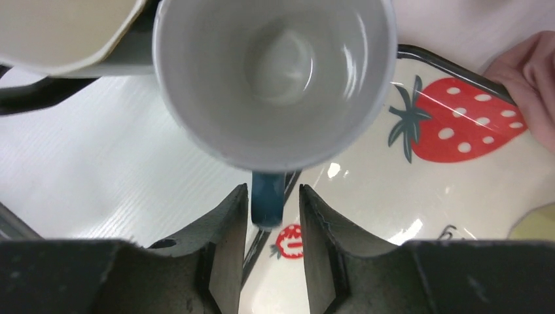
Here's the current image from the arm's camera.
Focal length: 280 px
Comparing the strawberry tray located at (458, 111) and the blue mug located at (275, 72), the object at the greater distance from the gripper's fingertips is the strawberry tray.
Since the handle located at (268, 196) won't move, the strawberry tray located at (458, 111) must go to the left in the image to meet it.
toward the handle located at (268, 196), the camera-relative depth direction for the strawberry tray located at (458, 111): closer
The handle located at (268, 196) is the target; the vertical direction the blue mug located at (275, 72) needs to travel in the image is down.
